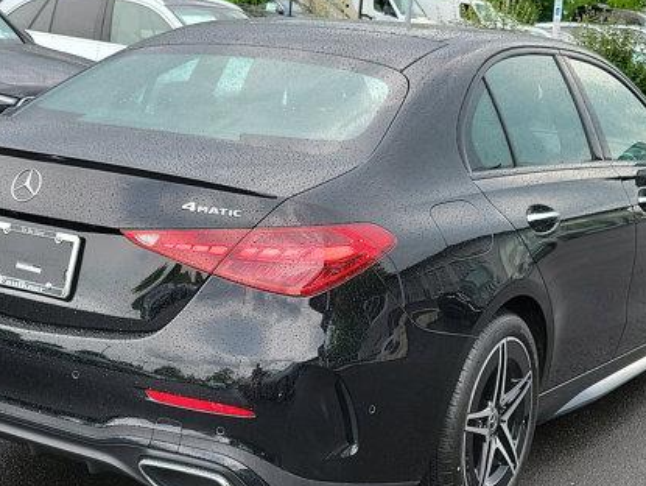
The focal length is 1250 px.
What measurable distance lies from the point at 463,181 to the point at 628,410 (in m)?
2.13

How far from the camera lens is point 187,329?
10.8 ft

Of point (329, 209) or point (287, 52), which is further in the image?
point (287, 52)

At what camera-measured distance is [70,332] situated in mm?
3391

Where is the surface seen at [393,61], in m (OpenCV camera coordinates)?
(0.23, -0.59, 4.12)

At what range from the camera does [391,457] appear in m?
3.57

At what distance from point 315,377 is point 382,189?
63cm

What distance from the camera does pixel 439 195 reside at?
380cm

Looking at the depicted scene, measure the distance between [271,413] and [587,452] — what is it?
2.16 meters

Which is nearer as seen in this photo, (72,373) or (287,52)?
(72,373)

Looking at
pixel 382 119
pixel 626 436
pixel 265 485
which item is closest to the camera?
pixel 265 485

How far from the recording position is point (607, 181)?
16.0 ft

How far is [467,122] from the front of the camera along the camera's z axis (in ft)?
13.5

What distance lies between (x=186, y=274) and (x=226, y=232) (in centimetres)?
15

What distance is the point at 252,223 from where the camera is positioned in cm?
331

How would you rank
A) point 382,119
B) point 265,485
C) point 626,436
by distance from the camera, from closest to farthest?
point 265,485, point 382,119, point 626,436

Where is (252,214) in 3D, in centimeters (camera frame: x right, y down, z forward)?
(-19, -8, 332)

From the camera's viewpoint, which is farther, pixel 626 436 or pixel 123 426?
pixel 626 436

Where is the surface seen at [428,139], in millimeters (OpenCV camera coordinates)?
(327, -320, 3887)

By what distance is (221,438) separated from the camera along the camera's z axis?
128 inches

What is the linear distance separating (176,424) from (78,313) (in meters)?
0.42

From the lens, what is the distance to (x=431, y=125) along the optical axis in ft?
12.9

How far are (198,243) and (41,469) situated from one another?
147 cm
